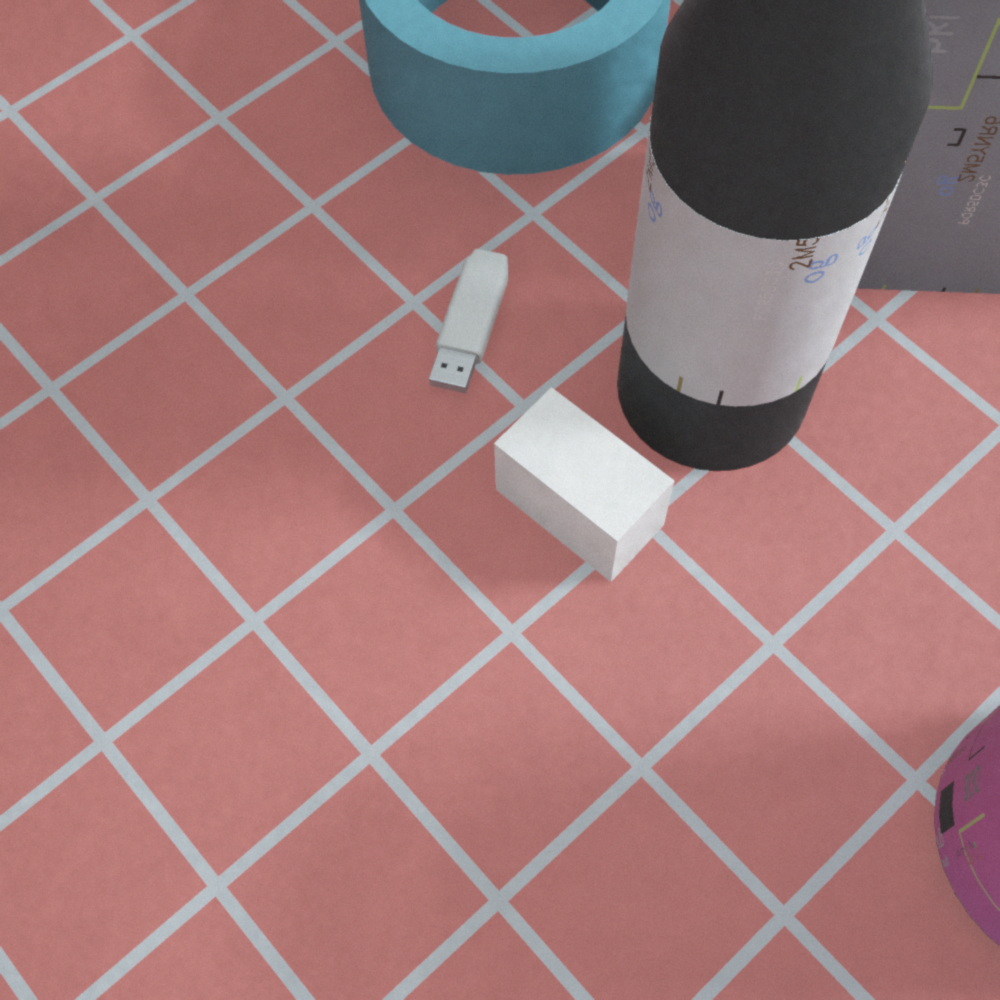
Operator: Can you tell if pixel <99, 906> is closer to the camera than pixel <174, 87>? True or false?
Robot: true
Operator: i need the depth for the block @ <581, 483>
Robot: 36.7 centimeters
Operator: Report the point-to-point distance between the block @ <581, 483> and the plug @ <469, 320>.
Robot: 7.9 centimeters
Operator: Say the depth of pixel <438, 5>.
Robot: 48.6 centimeters
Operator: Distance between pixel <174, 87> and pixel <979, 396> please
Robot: 29.6 centimeters
